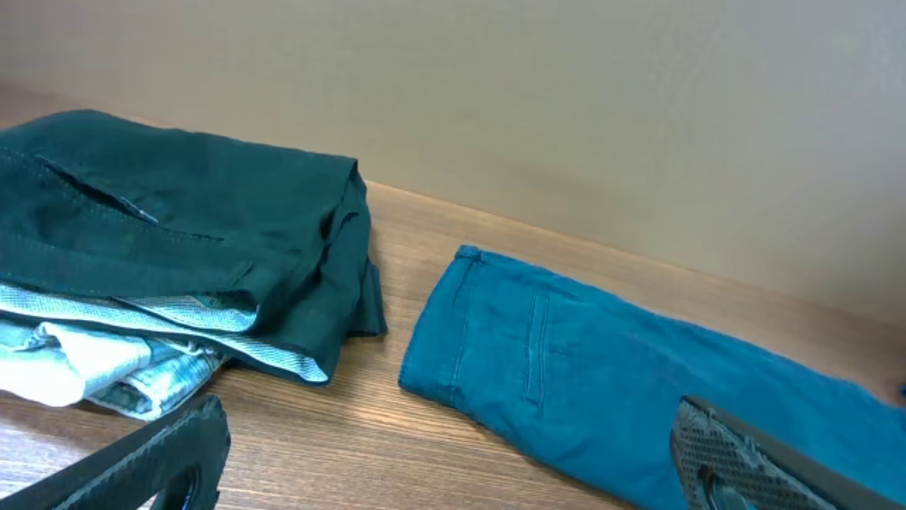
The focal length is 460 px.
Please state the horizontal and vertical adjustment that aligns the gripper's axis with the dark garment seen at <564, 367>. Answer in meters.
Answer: right by 0.09 meters, down by 0.18 meters
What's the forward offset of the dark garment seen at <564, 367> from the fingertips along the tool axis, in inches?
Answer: 9 inches
